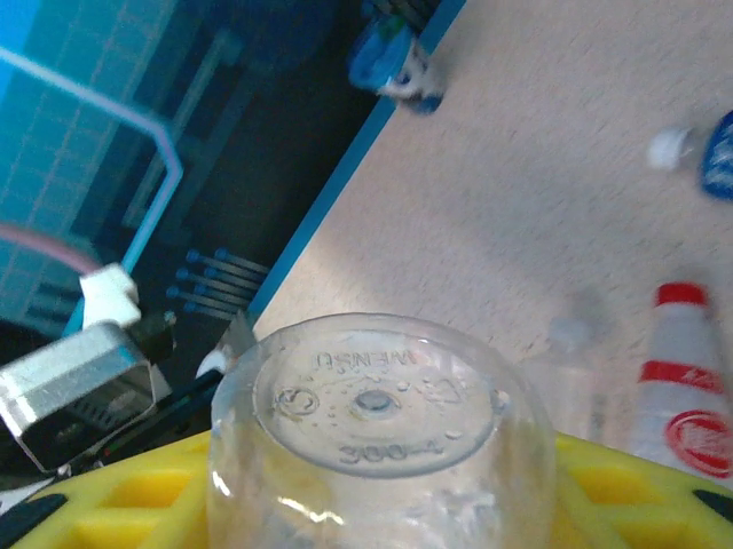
Question: Camera-wise, pixel <278, 55> or pixel <39, 495>, which is closer?
Answer: pixel <39, 495>

Question: need distance pixel <278, 55> to pixel <494, 211>
Roughly is fine.
Answer: 0.37 m

Question: Pixel <71, 146> closer than 1 m to the lens? Return a boolean.
Answer: true

